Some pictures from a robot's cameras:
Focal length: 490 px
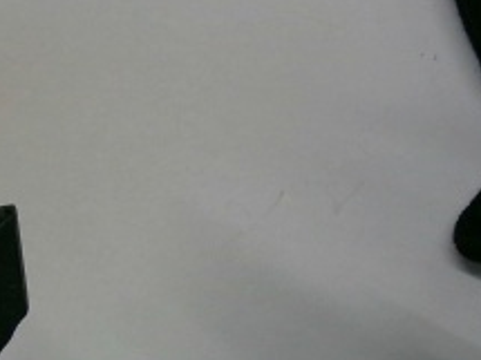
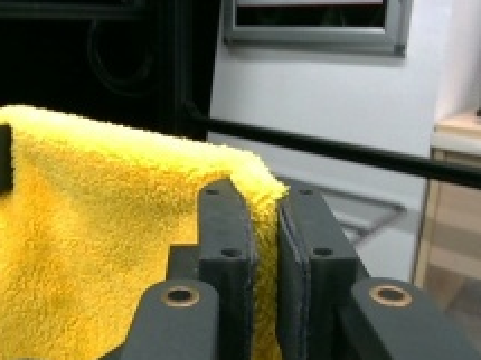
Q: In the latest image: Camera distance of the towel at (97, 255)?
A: approximately 164mm
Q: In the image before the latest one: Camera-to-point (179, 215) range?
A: approximately 163mm
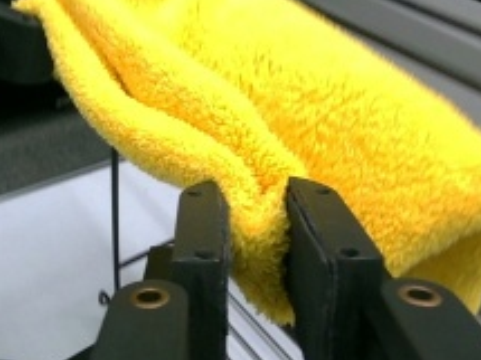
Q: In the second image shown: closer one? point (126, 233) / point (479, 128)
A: point (126, 233)
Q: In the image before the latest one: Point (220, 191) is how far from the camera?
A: approximately 107mm
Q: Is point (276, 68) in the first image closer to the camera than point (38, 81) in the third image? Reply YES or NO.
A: NO
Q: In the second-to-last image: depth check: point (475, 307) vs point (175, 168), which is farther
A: point (475, 307)
